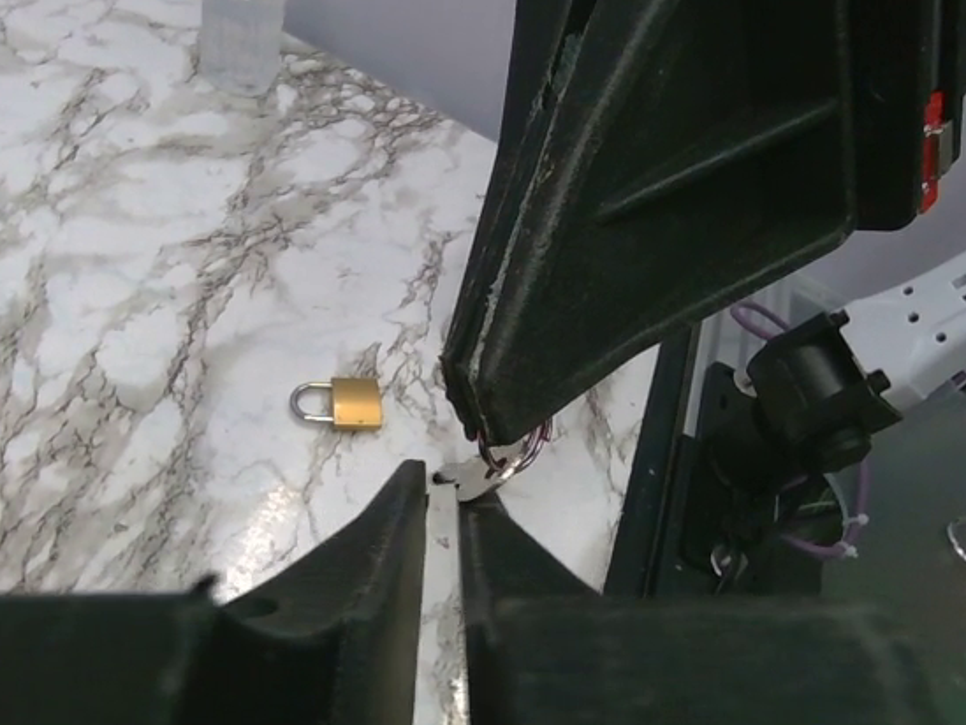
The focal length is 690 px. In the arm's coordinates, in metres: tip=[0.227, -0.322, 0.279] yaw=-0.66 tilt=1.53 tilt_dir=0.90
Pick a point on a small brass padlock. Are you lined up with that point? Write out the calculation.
Small brass padlock: at (354, 412)
Where the gripper would land if lowered straight down: (441, 480)
Offset right in the picture ≈ 0.004 m
Offset up in the picture ≈ 0.185 m
Picture right, in the arm's axes = (cos(yaw), sin(yaw)) = (cos(-0.66), sin(-0.66)) = (0.790, -0.613)
Picture up, in the arm's axes = (-sin(yaw), cos(yaw)) = (0.613, 0.790)
Move = offset right × picture right + offset up × picture up = 0.004 × (0.790, -0.613) + 0.185 × (0.613, 0.790) = (0.117, 0.144) m
Goal = tip + move = (0.227, -0.322) + (0.117, 0.144) = (0.344, -0.178) m
Length of the move = √(0.117² + 0.144²) = 0.186 m
Lined up (within 0.02 m)? 0.186 ≥ 0.02, so no
